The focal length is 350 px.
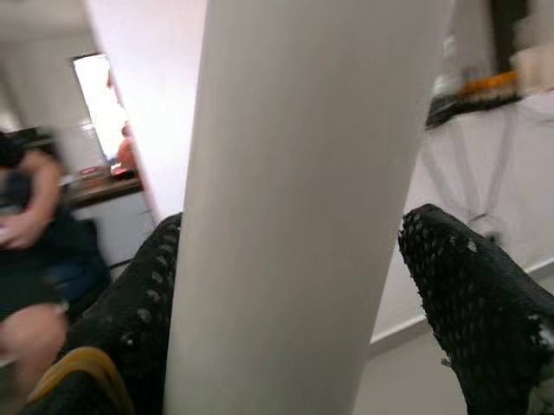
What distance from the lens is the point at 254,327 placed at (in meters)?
0.054

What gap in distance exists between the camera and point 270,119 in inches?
1.84

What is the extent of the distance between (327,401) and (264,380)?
1.4 centimetres

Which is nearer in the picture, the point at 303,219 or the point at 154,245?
the point at 303,219

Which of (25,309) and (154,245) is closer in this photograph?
(154,245)

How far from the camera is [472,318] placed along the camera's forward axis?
6.6 centimetres

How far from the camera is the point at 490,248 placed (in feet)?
0.249

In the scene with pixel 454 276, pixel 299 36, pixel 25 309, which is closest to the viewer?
pixel 299 36

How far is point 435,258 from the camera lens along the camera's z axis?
0.257 ft

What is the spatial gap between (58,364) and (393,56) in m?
0.067

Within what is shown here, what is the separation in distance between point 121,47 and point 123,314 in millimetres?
958

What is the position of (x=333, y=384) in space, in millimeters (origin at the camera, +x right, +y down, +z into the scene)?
(10, 32, 61)

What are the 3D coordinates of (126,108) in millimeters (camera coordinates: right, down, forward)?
(-376, -236, 873)

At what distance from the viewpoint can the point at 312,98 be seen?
45 millimetres

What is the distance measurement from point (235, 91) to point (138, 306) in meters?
0.040

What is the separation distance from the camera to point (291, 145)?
4.7 centimetres

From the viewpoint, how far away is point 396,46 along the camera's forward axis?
0.046 meters

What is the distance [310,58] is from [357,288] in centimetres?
3.6

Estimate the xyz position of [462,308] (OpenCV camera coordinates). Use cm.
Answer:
(3.6, 2.1, 6.8)

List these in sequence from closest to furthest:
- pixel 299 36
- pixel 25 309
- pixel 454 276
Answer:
pixel 299 36 → pixel 454 276 → pixel 25 309

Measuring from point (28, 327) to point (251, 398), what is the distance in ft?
3.401

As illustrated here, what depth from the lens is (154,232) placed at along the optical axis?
0.081 metres
